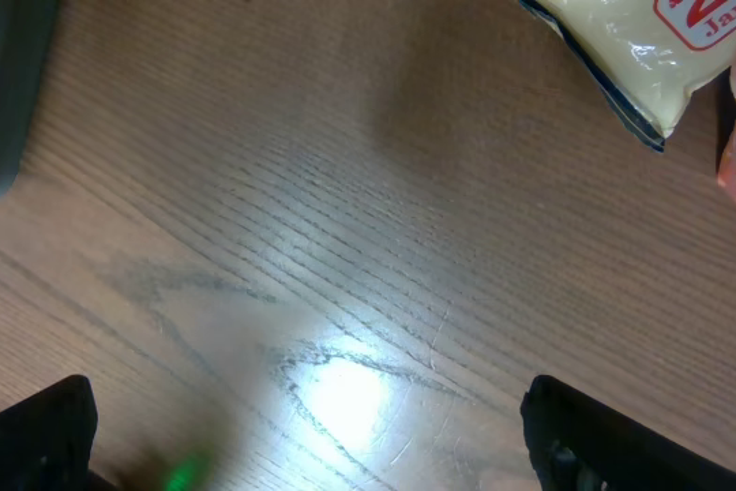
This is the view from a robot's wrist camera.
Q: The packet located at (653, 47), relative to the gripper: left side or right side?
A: right
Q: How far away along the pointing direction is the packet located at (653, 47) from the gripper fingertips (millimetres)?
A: 74
